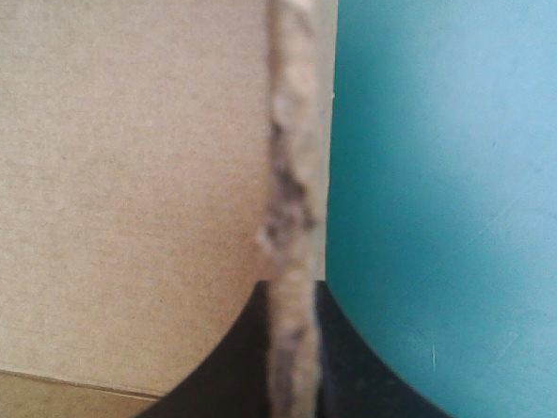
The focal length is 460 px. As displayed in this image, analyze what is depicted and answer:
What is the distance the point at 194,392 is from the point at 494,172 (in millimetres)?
164

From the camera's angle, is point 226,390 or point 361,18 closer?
point 226,390

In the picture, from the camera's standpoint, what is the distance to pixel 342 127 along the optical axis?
8.31 inches

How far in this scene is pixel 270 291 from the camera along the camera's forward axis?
0.372ft

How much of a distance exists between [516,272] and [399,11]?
0.395 feet

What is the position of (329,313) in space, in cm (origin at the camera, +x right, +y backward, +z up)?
(1.1, -10.0, -2.2)

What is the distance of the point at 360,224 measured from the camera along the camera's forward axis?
214mm

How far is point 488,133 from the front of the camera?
0.192 meters

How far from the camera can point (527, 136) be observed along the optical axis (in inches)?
7.36

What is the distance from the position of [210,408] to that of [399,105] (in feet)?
0.541

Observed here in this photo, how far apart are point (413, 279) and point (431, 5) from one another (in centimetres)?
11.7

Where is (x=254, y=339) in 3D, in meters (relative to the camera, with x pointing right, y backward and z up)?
(-0.005, -0.090, -0.025)

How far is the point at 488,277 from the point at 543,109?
0.072 metres

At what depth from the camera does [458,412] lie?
20.8 centimetres

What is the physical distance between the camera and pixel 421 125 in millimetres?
200

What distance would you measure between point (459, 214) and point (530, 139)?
0.040 metres

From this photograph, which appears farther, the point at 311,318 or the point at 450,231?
the point at 450,231

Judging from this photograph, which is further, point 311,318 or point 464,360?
point 464,360

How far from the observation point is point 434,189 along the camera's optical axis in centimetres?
20.2

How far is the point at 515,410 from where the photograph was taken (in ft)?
0.662

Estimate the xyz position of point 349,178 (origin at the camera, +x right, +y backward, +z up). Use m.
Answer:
(0.033, -0.213, 0.014)
